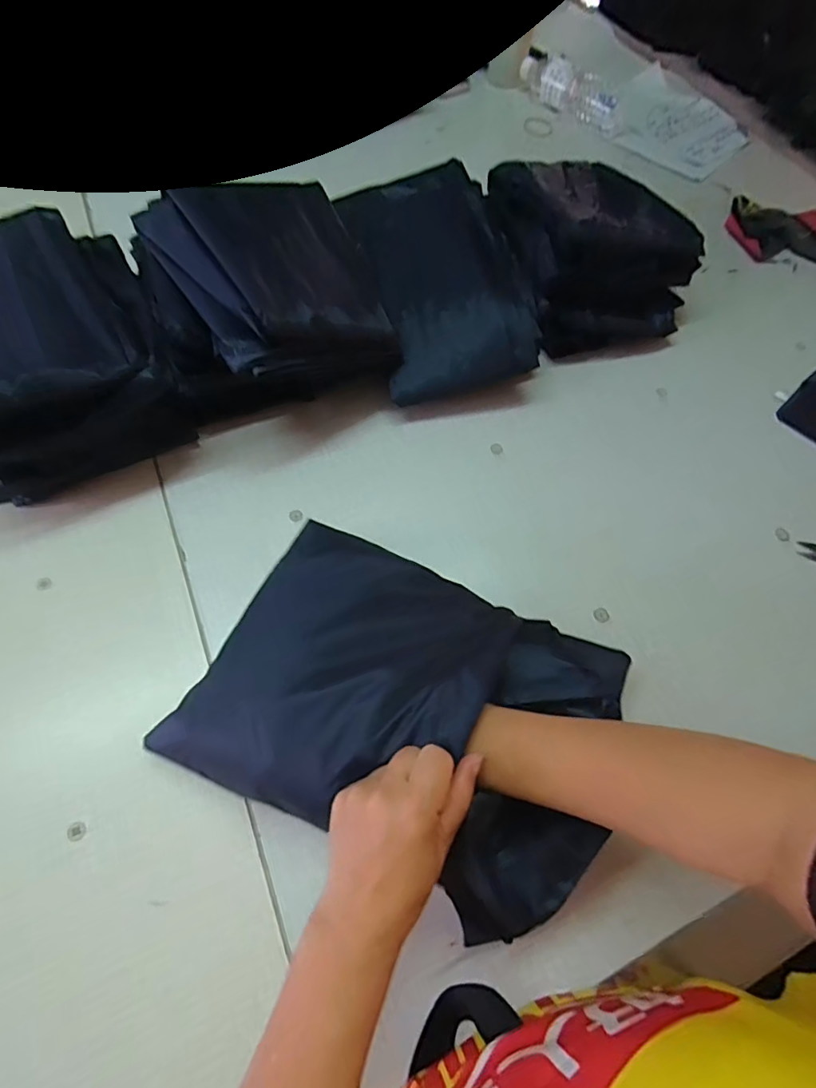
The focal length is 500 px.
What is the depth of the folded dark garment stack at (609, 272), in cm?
68.5
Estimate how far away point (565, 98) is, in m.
0.903
